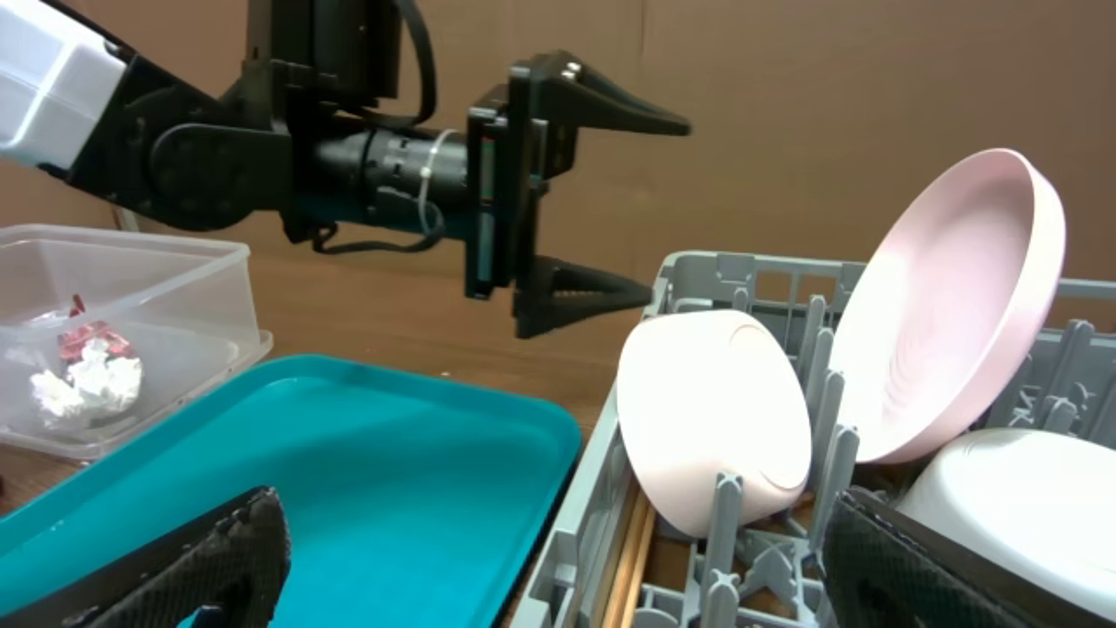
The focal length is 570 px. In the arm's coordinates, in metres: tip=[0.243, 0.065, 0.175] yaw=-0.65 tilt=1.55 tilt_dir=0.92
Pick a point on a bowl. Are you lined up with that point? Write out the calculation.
Bowl: at (715, 428)
Going straight down, the gripper lands: below the image
Offset right in the image ≈ 0.067 m
Offset up in the image ≈ 0.126 m
Image right, in the arm's axes = (cos(yaw), sin(yaw)) = (cos(-0.65), sin(-0.65)) = (0.796, -0.605)
Image up, in the arm's axes = (-sin(yaw), cos(yaw)) = (0.605, 0.796)
Move = offset right × image right + offset up × image up = 0.067 × (0.796, -0.605) + 0.126 × (0.605, 0.796) = (0.130, 0.060) m
New position = tip + move = (0.243, 0.065) + (0.130, 0.060) = (0.373, 0.125) m
Length of the move = √(0.130² + 0.060²) = 0.143 m
Lined up (within 0.02 m)? 0.143 ≥ 0.02, so no
